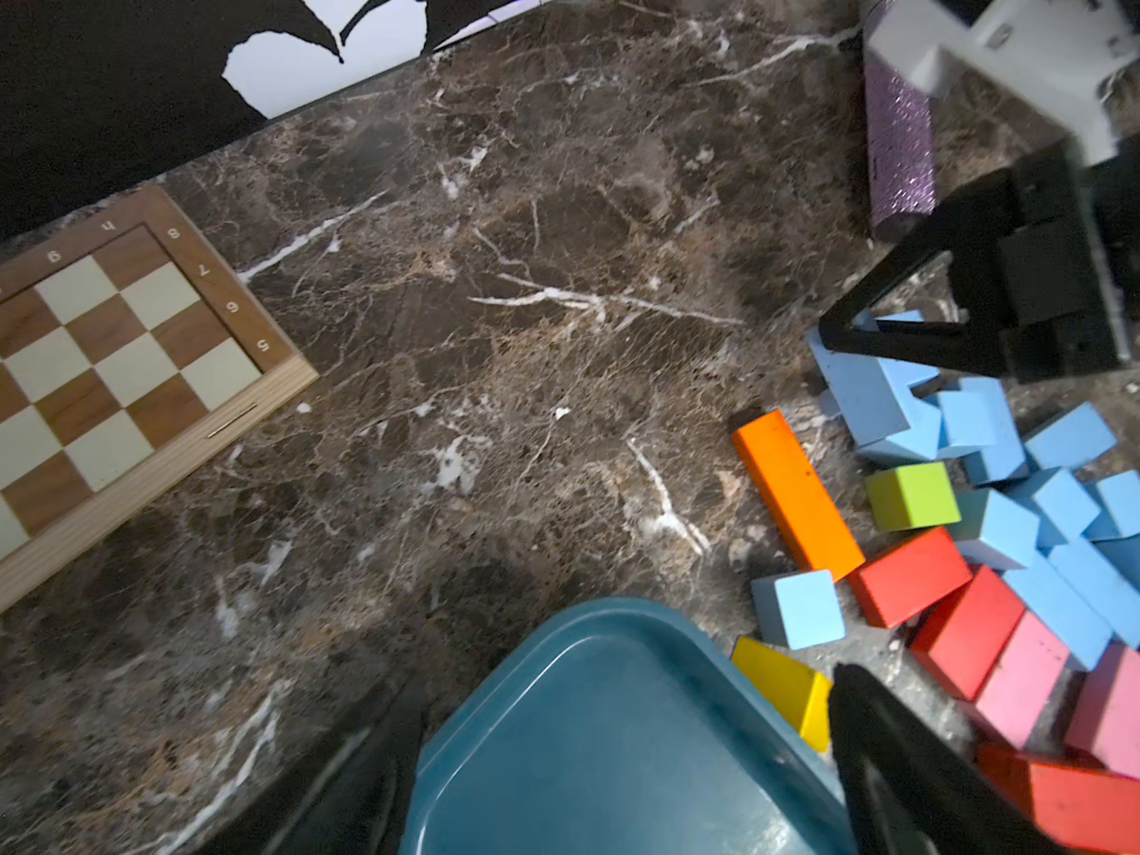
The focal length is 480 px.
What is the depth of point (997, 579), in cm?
26.1
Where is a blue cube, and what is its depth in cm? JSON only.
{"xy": [795, 598], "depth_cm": 22.8}
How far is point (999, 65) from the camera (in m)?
0.16
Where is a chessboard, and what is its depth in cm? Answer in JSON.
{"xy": [120, 358], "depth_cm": 22.1}
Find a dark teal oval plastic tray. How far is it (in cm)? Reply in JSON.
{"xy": [614, 746], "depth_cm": 22.4}
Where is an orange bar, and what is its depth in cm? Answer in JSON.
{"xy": [819, 539], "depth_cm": 25.5}
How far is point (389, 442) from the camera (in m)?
0.26
